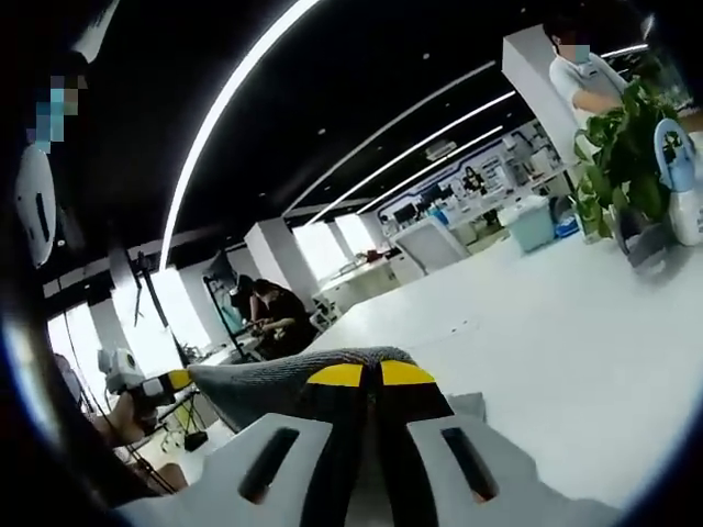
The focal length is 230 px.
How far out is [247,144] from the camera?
2337 mm

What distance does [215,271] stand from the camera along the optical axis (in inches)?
67.76

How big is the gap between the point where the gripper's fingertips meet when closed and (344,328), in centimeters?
89.2

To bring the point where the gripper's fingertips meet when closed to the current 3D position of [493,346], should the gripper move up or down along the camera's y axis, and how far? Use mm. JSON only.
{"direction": "down", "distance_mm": 101}

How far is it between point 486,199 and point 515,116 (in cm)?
434.8

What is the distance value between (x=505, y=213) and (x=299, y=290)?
4.055 meters

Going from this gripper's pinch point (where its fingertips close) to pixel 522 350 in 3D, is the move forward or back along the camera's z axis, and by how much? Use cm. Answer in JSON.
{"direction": "forward", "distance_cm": 15.0}

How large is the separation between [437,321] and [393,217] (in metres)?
4.974

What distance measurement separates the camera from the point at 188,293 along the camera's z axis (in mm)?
3477

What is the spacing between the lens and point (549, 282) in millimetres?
384

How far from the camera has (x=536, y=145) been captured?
177.59 inches

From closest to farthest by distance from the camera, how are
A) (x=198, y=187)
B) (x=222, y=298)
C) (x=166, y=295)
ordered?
(x=222, y=298), (x=198, y=187), (x=166, y=295)

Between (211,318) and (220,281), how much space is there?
2756 millimetres

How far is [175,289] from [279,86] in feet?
12.771

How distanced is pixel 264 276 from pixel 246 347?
267.4 centimetres

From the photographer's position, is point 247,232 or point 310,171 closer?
point 310,171

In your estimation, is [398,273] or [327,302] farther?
[327,302]

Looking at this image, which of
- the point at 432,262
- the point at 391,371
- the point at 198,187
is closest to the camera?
the point at 391,371

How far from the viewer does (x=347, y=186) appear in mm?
5147

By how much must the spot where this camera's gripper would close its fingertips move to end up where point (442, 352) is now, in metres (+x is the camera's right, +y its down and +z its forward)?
(0.143, 0.137, 0.290)

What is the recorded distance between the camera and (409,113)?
10.913 feet

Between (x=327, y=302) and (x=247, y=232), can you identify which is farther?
(x=247, y=232)

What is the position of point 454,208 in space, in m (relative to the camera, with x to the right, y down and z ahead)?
(1.251, -0.676, 3.045)

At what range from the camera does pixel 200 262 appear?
12.962 ft

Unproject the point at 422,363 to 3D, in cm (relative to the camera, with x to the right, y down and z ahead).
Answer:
(11.4, 21.4, 41.6)

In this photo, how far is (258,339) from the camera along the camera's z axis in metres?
2.079

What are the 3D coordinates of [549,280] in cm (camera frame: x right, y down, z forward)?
(40.8, 5.4, 39.2)
